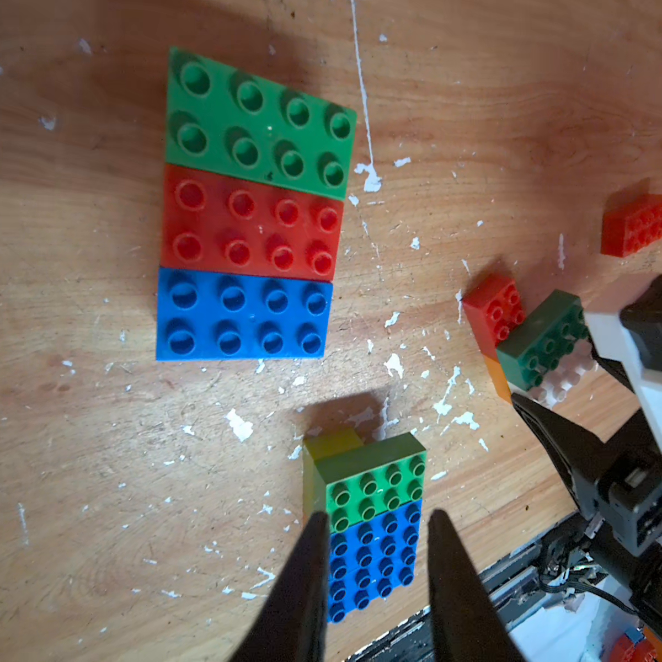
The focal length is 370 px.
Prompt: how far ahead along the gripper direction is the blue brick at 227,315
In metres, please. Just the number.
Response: 0.063

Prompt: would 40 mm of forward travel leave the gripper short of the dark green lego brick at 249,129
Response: yes

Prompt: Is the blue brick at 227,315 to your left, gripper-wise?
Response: yes

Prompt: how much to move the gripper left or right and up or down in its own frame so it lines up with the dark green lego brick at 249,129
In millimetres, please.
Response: left: 44 / up: 85

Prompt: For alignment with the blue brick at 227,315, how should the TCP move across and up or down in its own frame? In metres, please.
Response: left: 0.057 / up: 0.027

